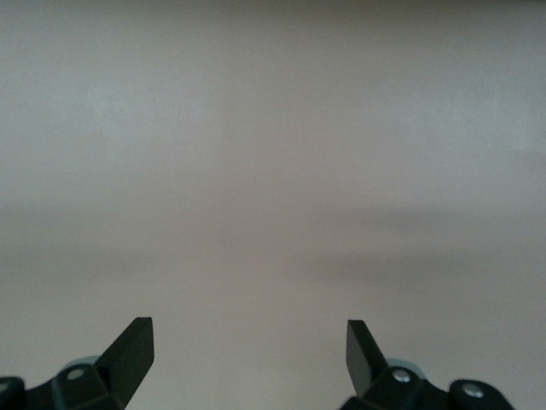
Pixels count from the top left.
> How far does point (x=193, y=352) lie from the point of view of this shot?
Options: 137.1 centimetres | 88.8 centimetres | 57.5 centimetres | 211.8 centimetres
57.5 centimetres
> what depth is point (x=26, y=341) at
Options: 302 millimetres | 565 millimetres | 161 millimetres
565 millimetres
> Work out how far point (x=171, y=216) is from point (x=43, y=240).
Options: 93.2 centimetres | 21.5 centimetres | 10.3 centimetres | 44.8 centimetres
21.5 centimetres
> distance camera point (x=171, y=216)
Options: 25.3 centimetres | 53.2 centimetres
53.2 centimetres
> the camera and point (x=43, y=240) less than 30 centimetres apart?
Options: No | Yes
No
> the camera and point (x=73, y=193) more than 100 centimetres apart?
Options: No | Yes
No
